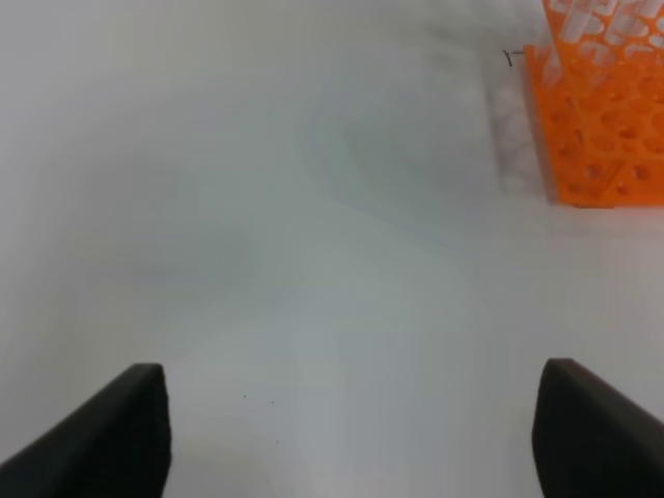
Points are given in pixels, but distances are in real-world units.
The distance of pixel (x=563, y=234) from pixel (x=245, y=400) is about twenty-four centimetres.
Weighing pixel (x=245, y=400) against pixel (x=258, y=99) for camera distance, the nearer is pixel (x=245, y=400).
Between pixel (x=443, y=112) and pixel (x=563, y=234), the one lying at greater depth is pixel (x=443, y=112).
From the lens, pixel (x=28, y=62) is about forty-nine centimetres away.
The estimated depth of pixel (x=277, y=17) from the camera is fifty-six centimetres.
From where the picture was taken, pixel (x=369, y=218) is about forty-two centimetres away.
